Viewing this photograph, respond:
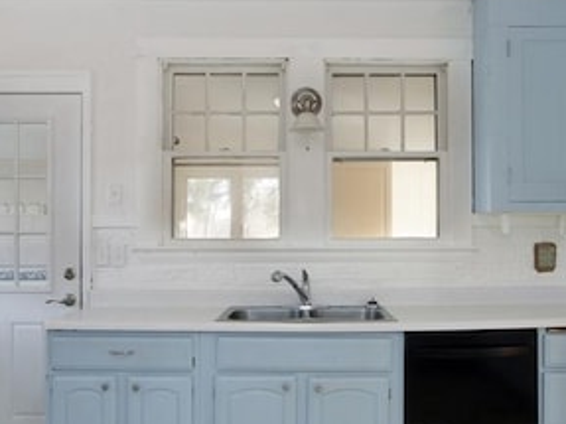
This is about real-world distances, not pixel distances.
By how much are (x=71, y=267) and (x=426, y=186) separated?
76.8 inches

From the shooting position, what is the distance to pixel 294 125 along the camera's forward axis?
3763 mm

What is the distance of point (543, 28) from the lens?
11.3 ft

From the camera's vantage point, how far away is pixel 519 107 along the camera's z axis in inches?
135

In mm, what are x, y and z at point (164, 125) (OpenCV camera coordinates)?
(-619, -456, 3903)

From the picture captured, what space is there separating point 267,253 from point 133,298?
0.74 meters

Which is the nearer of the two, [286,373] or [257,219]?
[286,373]

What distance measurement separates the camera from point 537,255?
373cm

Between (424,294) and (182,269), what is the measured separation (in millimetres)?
1299

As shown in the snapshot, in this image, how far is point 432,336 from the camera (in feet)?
10.1

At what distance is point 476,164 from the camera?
12.0 ft

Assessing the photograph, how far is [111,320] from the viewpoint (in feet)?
10.6

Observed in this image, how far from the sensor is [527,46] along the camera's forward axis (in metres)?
3.44

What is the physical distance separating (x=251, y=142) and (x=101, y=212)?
2.86 ft

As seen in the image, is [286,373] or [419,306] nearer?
[286,373]

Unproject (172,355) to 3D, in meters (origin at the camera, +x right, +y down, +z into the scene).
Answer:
(-0.48, 0.63, 3.18)

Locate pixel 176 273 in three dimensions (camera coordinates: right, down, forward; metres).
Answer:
(-0.56, 0.33, 3.86)

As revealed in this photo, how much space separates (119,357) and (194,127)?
4.42 feet

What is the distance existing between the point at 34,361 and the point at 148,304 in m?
0.68

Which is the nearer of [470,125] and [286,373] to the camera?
[286,373]

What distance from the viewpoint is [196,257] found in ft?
12.6
